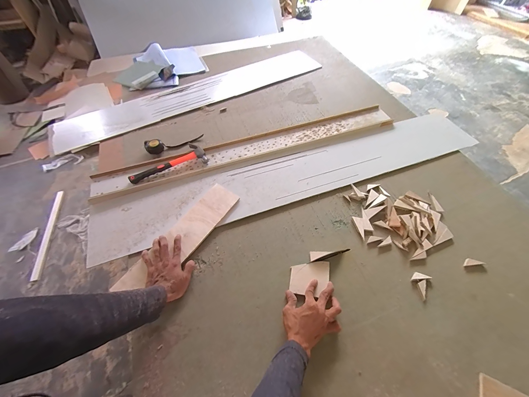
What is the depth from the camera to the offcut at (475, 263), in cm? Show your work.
Edges: (463, 264), (484, 262)
True size across the view ≈ 6.0 cm
Size in pixels = sqrt((484 - 463)^2 + (264 - 262)^2) = 21 px
Focal length ≈ 230 px
Depth = focal length * true size / size in pixels = 230 * 6.0 / 21 = 65.7 cm
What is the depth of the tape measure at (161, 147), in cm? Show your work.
Edges: (144, 141), (203, 135)
True size across the view ≈ 23.7 cm
Size in pixels = sqrt((203 - 144)^2 + (141 - 135)^2) = 59 px
Depth = focal length * true size / size in pixels = 230 * 23.7 / 59 = 92.4 cm
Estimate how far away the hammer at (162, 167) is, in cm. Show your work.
Edges: (128, 177), (205, 154)
True size across the view ≈ 28.9 cm
Size in pixels = sqrt((205 - 128)^2 + (177 - 154)^2) = 80 px
Depth = focal length * true size / size in pixels = 230 * 28.9 / 80 = 83.1 cm
